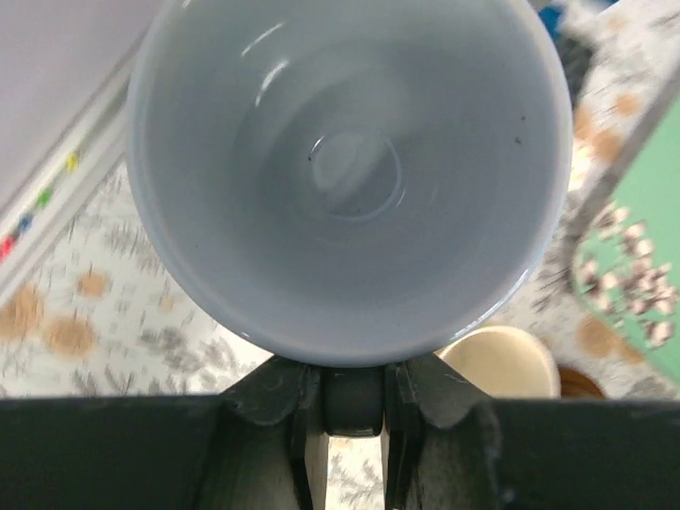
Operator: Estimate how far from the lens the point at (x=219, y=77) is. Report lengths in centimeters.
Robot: The depth is 10.3 centimeters.
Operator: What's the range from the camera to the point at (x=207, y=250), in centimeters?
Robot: Around 9.8 centimeters.
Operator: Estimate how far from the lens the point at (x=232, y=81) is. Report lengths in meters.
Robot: It's about 0.106 meters away.
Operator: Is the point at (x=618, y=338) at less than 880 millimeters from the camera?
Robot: Yep.
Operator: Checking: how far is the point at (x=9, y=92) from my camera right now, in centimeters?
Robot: That's 30.3 centimeters.
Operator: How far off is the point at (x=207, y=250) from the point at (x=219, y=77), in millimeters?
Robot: 39 millimeters or so.
